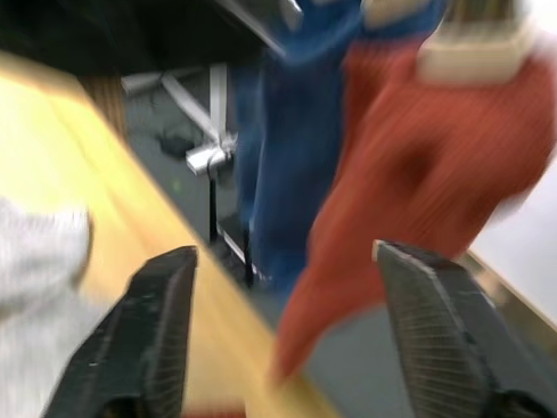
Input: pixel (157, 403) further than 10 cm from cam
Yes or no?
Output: no
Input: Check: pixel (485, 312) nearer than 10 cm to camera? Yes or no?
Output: yes
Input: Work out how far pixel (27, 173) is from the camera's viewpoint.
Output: It's 31.4 cm away.
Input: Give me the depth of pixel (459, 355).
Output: Depth: 6.6 cm.
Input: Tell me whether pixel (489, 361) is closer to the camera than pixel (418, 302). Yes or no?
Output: yes
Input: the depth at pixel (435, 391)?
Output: I'd say 7.4 cm.
